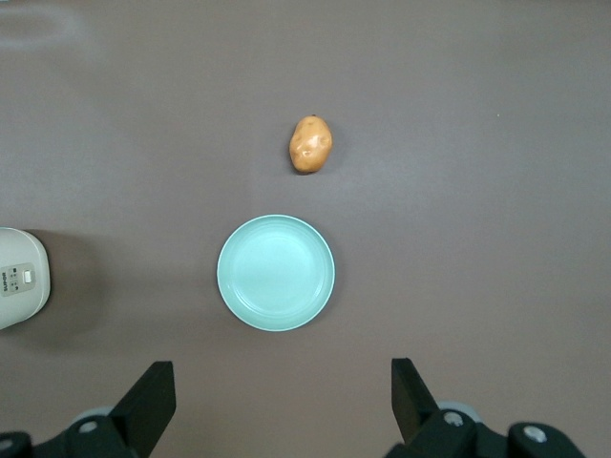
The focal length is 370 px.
Query: Camera distance of the cooker seen at column 19, row 279? Report lengths in m. A rough figure will do.
Result: Approximately 0.55 m
Query: Q: distance between the spot at column 519, row 143 and the cooker seen at column 19, row 279? Report lengths in m. A rough figure will do.
Result: Approximately 0.85 m
Query: What distance is the spot at column 344, row 122 from the camera at? Report lengths in m. A rough figure will do.
Result: Approximately 0.64 m
Query: In this picture, how far from the camera is the spot at column 474, row 253? Report lengths in m. A rough figure will do.
Result: Approximately 0.65 m
Query: Where along the depth axis is the spot at column 498, row 192, counting from the camera? Report lengths in m. A rough figure will do.
Result: Approximately 0.65 m
Query: At what distance from the camera does the spot at column 165, row 228 appear? Report lengths in m. A rough figure will do.
Result: Approximately 0.64 m
Query: Depth reading at the spot at column 235, row 116? Report lengths in m. A rough figure will do.
Result: Approximately 0.63 m
